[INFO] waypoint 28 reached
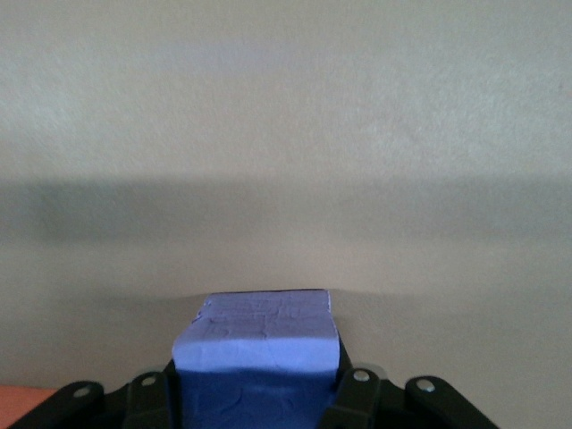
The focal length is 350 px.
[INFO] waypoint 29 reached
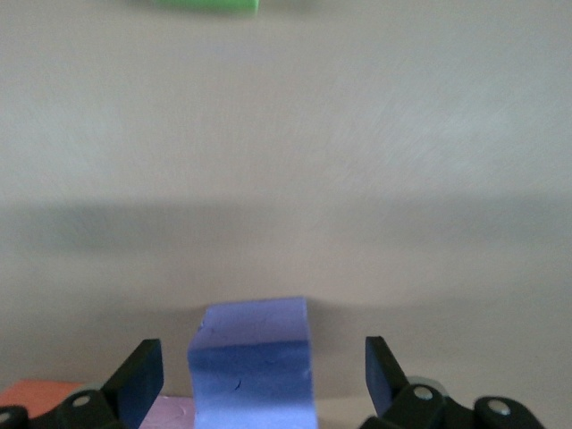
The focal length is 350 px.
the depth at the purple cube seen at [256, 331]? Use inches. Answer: 6.7 inches
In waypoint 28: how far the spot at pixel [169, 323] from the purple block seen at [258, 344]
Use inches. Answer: 3.1 inches
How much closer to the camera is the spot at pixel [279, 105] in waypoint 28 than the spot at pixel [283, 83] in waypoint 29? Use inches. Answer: 1.7 inches
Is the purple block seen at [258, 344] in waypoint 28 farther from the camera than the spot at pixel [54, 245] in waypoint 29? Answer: no
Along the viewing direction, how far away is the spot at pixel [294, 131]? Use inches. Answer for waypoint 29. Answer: 8.2 inches
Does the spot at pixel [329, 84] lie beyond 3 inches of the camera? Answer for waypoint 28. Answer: yes
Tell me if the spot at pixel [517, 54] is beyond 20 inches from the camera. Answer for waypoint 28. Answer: no
